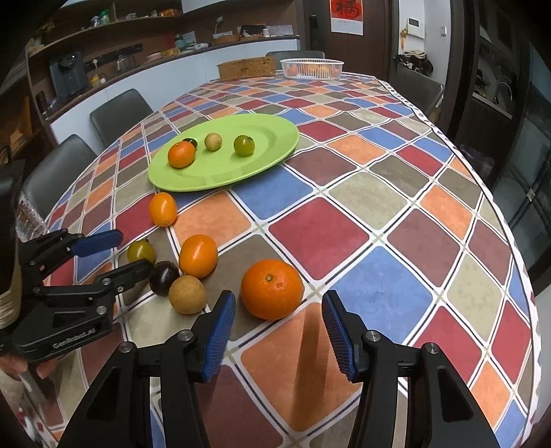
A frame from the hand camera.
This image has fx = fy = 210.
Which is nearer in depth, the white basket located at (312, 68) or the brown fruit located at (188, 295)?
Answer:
The brown fruit is closest.
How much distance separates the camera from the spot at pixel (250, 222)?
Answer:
19.5 cm from the camera.
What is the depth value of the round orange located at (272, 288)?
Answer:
Roughly 12.0 cm from the viewpoint.
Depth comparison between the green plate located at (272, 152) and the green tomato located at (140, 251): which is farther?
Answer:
the green plate
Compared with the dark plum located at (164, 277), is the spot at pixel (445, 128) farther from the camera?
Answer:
yes
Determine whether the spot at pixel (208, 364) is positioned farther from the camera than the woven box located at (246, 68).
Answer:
no
